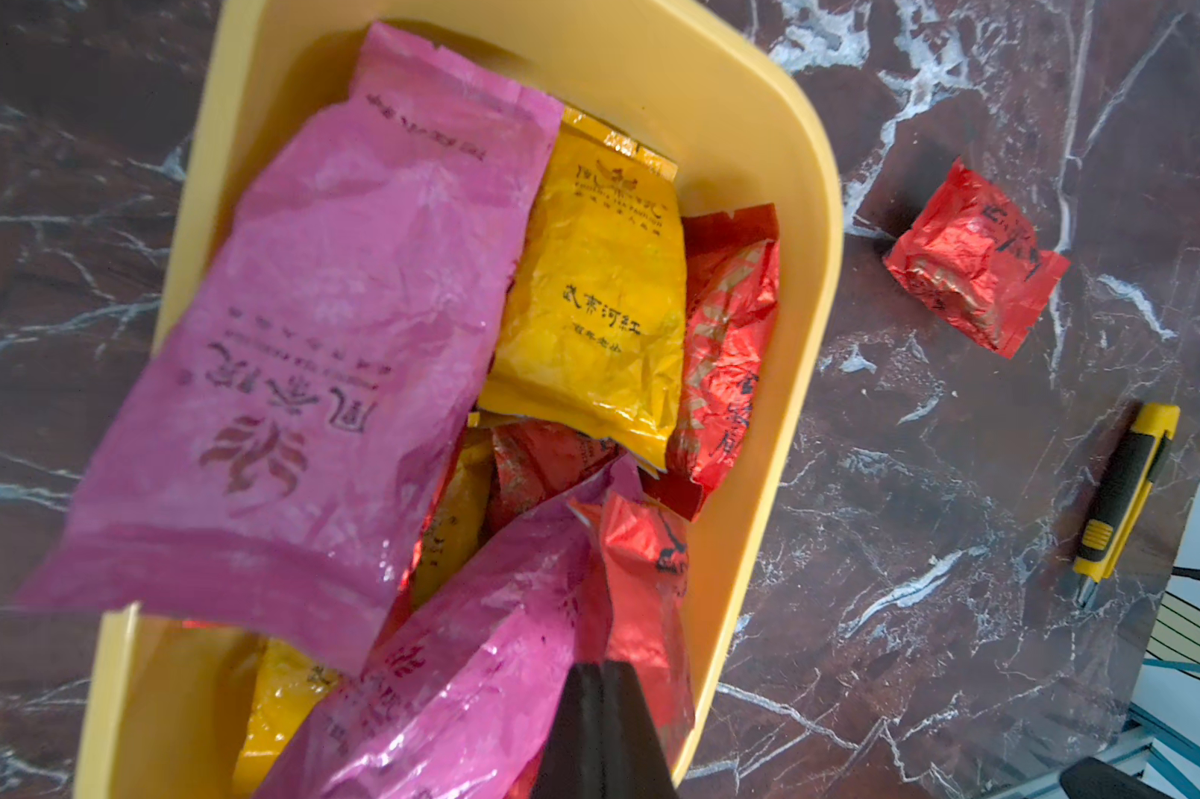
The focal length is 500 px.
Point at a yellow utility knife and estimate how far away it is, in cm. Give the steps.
Position in the image: (1133, 466)
Endpoints: (1082, 576), (1164, 404)
Span in pixels = sqrt((1164 - 1082)^2 + (576 - 404)^2) = 191 px
Physical span: about 13.3 cm
Depth = focal length * physical span / span in pixels = 500 * 13.3 / 191 = 34.8 cm
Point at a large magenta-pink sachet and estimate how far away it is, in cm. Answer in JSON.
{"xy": [253, 495], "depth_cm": 8.6}
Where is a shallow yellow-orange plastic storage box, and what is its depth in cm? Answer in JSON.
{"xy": [577, 22], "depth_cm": 13.3}
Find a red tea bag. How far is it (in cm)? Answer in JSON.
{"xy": [965, 261], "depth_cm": 23.9}
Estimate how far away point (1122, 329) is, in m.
0.355
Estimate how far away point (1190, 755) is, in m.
0.493
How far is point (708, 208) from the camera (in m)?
0.190
